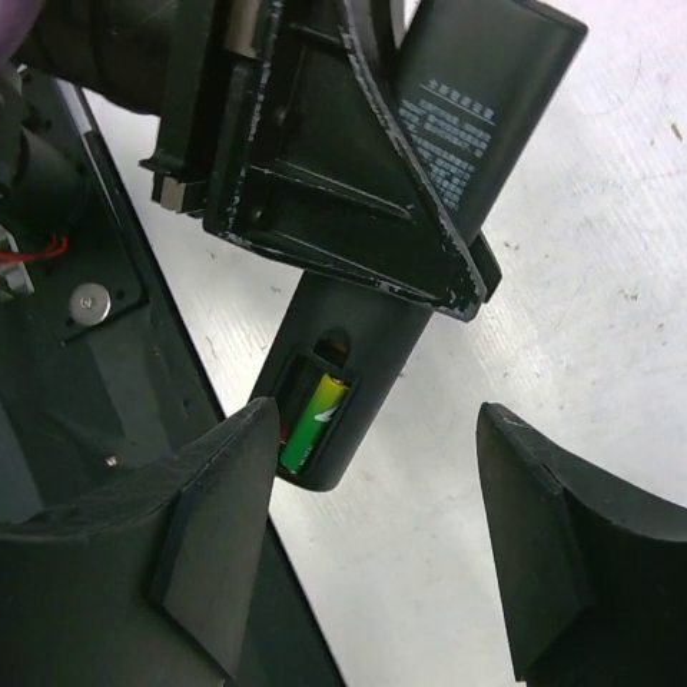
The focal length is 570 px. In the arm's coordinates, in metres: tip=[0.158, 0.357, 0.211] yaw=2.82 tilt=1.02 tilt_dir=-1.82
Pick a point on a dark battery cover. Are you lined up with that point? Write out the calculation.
Dark battery cover: pixel (483, 63)
Going straight down, the gripper lands at: (417, 419)
Error right in the picture ≈ 0.029 m
Error up in the picture ≈ 0.092 m
Picture right, in the arm's axes = (cos(yaw), sin(yaw)) = (cos(2.82), sin(2.82)) = (-0.949, 0.316)
Picture up, in the arm's axes = (-sin(yaw), cos(yaw)) = (-0.316, -0.949)
Move = error right × picture right + error up × picture up = 0.029 × (-0.949, 0.316) + 0.092 × (-0.316, -0.949) = (-0.057, -0.078) m
New position = tip + move = (0.158, 0.357) + (-0.057, -0.078) = (0.101, 0.279) m
Length of the move = √((-0.057)² + (-0.078)²) = 0.097 m
Lined up (within 0.02 m)? 0.097 ≥ 0.02, so no
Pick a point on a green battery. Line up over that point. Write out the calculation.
Green battery: pixel (329, 392)
Going straight down, the gripper lands at: (417, 419)
Error right in the picture ≈ -0.021 m
Error up in the picture ≈ 0.008 m
Picture right, in the arm's axes = (cos(yaw), sin(yaw)) = (cos(2.82), sin(2.82)) = (-0.949, 0.316)
Picture up, in the arm's axes = (-sin(yaw), cos(yaw)) = (-0.316, -0.949)
Move = error right × picture right + error up × picture up = -0.021 × (-0.949, 0.316) + 0.008 × (-0.316, -0.949) = (0.017, -0.014) m
New position = tip + move = (0.158, 0.357) + (0.017, -0.014) = (0.175, 0.343) m
Length of the move = √(0.017² + (-0.014)²) = 0.022 m
Lined up to begin with (within 0.02 m)? 0.022 ≥ 0.02, so no
